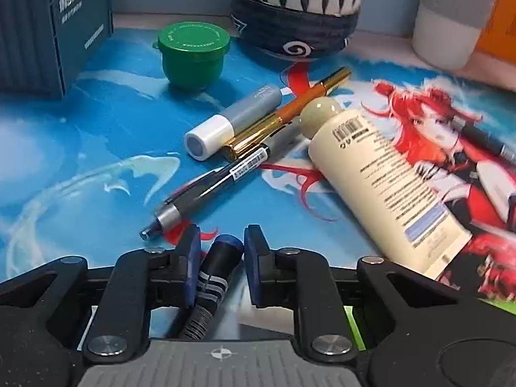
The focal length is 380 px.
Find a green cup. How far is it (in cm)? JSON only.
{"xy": [194, 54], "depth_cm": 23.1}
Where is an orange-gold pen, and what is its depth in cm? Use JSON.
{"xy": [288, 110], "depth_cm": 23.8}
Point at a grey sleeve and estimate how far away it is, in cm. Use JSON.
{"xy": [457, 3], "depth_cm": 29.1}
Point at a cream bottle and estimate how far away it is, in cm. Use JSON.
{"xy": [380, 182], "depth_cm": 17.2}
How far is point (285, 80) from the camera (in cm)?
28.5
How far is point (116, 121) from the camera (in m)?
0.233
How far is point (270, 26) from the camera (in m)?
0.278
